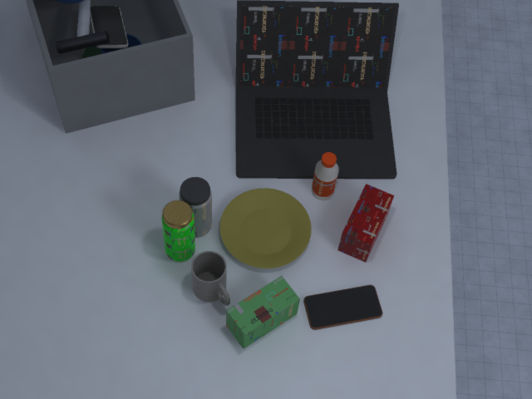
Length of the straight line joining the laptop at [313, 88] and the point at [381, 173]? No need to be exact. 0.3 meters.
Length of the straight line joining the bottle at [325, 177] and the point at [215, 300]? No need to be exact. 0.3 meters.
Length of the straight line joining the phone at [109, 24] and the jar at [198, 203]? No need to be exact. 0.5 meters.
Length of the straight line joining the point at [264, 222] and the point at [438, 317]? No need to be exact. 0.4 meters.
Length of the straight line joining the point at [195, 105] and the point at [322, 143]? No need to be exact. 0.3 meters.
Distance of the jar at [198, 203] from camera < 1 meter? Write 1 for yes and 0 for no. 0
